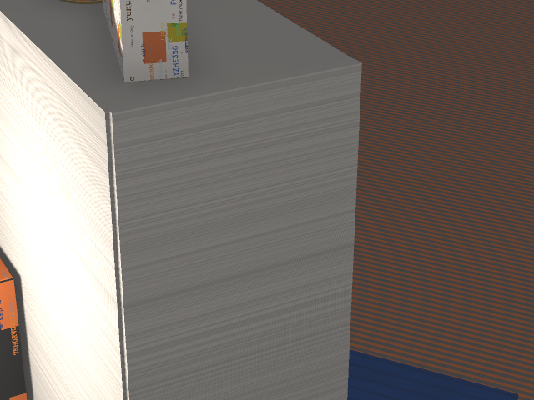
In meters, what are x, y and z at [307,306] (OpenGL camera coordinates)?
(0.038, -0.100, -1.139)

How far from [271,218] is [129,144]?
0.166 m

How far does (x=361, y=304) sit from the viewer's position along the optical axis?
3129 mm

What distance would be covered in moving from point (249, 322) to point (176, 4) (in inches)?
12.06

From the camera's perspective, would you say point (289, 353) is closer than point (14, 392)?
Yes

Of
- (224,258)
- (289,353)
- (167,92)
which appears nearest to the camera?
(167,92)

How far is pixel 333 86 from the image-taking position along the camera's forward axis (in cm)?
104.5

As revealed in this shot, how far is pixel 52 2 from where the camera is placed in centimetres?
119.1

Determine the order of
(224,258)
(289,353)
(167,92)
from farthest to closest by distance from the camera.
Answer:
1. (289,353)
2. (224,258)
3. (167,92)

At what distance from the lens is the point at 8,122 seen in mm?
1235

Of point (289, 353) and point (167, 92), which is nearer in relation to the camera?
point (167, 92)

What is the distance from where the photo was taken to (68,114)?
1.043 meters

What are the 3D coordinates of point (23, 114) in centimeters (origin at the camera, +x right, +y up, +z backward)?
(-23.7, 8.3, -117.6)

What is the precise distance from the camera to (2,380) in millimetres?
1382

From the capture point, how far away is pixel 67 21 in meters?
1.144

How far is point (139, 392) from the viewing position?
42.71 inches

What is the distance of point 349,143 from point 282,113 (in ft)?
0.267

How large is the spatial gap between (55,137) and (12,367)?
0.391 metres

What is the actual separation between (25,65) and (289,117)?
10.60 inches

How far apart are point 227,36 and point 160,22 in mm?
129

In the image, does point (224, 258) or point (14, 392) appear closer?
point (224, 258)

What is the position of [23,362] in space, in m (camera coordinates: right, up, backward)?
(-0.287, -0.191, -1.423)

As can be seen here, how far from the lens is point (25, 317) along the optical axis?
1364 millimetres
